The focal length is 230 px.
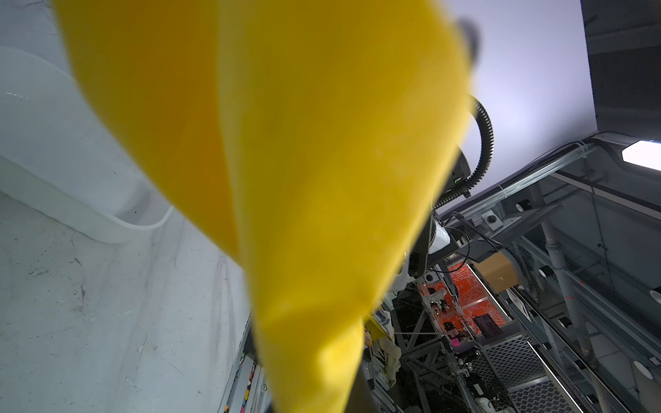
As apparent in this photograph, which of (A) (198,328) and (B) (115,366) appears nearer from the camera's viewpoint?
(B) (115,366)

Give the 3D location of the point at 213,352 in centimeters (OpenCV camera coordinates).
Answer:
(-18.1, 22.7, 37.8)

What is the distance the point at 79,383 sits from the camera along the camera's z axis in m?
0.240

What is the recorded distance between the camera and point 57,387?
22.8cm

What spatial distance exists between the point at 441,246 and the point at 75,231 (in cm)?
53.5

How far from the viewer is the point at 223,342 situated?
1.317 feet

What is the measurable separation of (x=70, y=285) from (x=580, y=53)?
1071 mm

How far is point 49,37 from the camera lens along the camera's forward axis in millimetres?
405

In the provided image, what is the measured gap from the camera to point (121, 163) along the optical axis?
0.397 metres

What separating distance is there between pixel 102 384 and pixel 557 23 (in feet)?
3.383

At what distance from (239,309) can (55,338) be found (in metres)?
0.259

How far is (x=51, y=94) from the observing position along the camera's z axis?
1.079ft

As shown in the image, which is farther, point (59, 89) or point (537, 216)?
point (537, 216)

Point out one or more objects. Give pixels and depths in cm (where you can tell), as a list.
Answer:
- white tray (71, 214): 28.1 cm
- napkin (322, 179)

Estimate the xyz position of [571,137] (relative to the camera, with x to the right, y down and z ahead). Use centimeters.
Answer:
(69.8, -17.5, 65.7)

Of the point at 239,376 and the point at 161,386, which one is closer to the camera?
the point at 161,386

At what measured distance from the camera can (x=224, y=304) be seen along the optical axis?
17.41 inches

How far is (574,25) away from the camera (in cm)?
55.1
